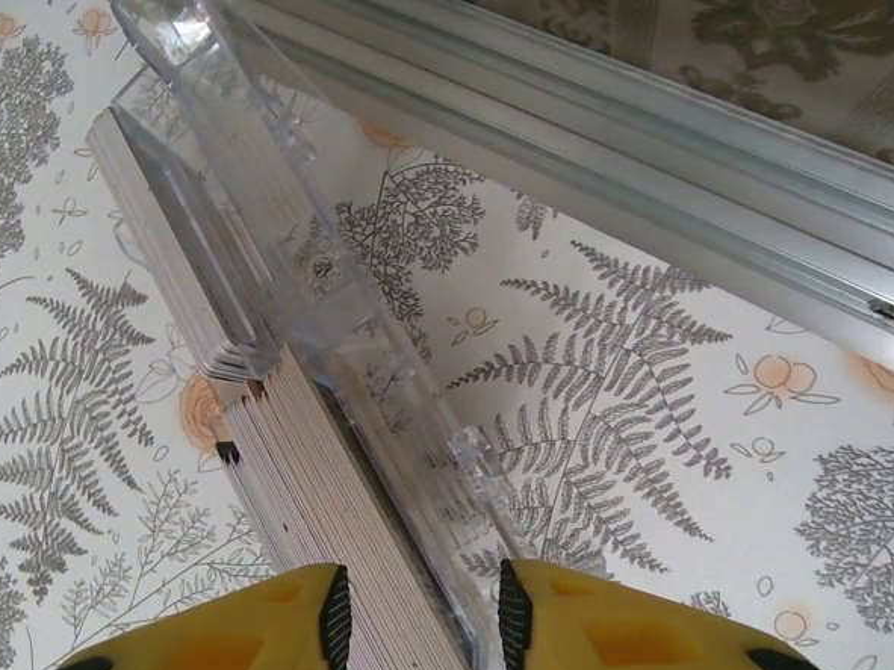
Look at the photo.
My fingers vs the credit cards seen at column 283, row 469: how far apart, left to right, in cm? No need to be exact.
Should be 3 centimetres to the left.
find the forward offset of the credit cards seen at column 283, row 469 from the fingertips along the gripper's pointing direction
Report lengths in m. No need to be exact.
Roughly 0.04 metres.
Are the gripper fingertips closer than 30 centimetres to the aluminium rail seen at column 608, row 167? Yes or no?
Yes.
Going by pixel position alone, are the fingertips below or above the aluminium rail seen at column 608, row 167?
In the image, the fingertips are below the aluminium rail seen at column 608, row 167.
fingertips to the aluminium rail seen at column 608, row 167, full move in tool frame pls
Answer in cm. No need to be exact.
Move the gripper 7 centimetres to the right, 5 centimetres up and 14 centimetres forward.
